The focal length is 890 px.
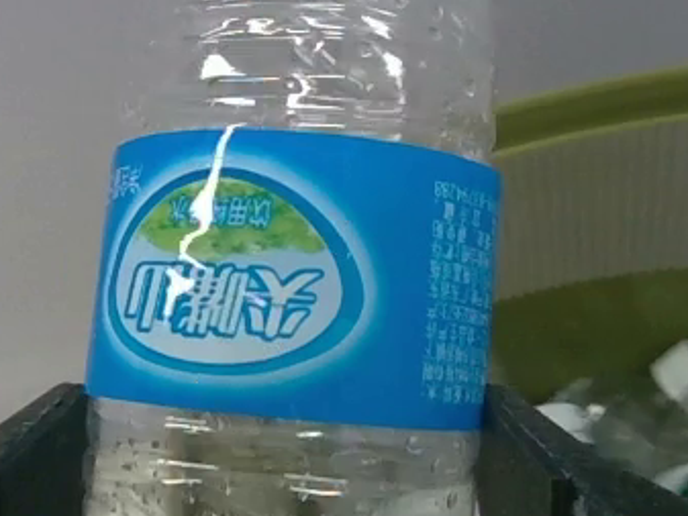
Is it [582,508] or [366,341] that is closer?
[582,508]

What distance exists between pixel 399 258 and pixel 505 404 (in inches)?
1.14

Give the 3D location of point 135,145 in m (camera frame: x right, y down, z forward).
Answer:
(-0.031, -0.016, 0.131)

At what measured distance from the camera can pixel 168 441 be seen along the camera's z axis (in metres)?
0.12

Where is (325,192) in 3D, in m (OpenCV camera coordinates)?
(-0.003, -0.009, 0.120)

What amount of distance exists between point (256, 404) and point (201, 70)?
0.161 ft

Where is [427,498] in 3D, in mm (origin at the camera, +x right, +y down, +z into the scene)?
(12, 34, 125)

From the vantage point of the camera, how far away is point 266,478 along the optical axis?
0.12 metres

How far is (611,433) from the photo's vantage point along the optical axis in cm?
38.9

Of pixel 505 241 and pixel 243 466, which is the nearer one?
pixel 243 466

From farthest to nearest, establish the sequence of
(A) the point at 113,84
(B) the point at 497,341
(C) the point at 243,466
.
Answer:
(B) the point at 497,341
(A) the point at 113,84
(C) the point at 243,466

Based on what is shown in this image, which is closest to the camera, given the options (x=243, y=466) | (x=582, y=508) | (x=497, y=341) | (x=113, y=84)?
(x=582, y=508)

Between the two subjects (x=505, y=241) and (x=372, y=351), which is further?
(x=505, y=241)

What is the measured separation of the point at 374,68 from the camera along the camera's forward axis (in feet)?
0.42

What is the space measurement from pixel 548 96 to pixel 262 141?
0.20 metres

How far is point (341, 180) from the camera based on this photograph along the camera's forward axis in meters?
0.12

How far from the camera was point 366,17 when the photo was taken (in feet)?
0.42

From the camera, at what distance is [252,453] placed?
0.390 feet

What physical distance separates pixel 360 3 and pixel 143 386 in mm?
63

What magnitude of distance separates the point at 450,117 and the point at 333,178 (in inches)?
0.86

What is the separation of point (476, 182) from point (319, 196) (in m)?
0.03

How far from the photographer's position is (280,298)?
119mm

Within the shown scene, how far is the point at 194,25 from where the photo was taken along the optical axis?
132 mm
